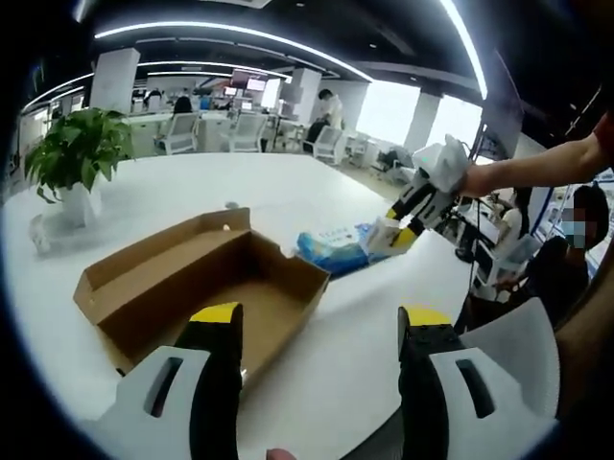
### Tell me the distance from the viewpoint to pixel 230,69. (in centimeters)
465.1 cm

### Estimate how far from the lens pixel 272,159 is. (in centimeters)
102.8 cm

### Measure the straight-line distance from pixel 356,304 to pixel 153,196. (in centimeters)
61.8 cm

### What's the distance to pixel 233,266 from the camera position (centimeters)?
31.6 cm

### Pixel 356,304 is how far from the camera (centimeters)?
35.3 cm

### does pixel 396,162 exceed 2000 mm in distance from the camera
yes

